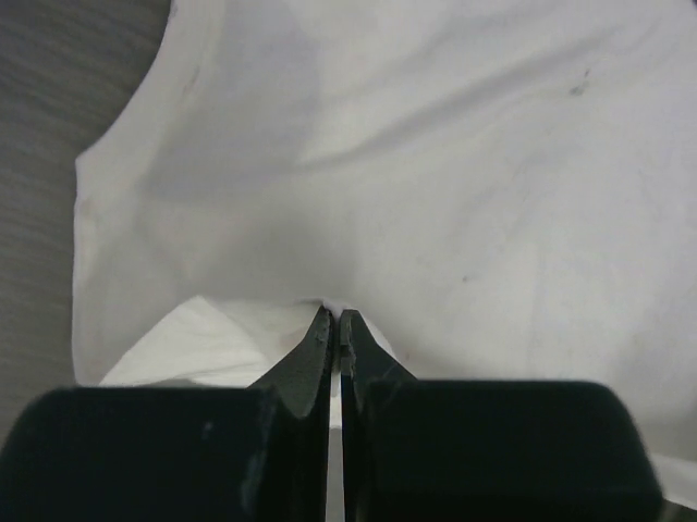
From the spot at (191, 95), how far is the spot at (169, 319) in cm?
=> 14.4 centimetres
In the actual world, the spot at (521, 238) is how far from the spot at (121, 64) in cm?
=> 29.6 centimetres
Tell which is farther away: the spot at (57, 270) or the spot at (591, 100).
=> the spot at (591, 100)
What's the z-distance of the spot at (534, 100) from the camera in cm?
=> 30.6 centimetres
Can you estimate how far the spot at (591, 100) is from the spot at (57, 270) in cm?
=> 38.7 centimetres
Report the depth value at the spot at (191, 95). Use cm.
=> 25.3 centimetres
